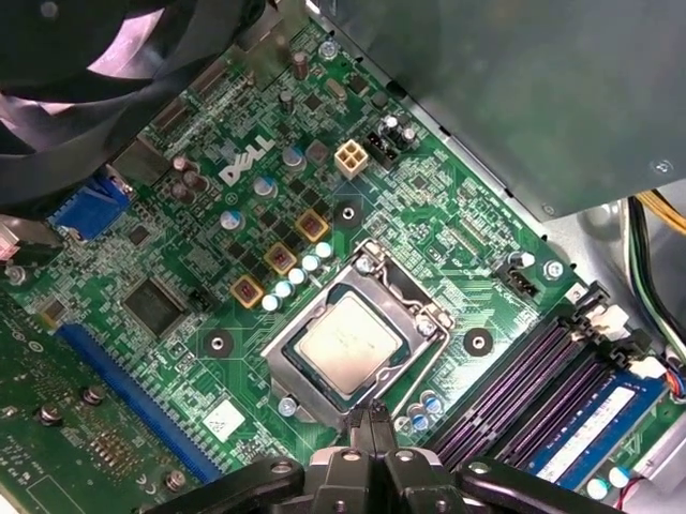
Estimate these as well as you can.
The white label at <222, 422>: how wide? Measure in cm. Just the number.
1.3
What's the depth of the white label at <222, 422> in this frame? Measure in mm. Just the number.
171
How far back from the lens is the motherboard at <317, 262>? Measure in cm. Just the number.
17.0
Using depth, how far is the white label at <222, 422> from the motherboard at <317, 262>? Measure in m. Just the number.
0.075
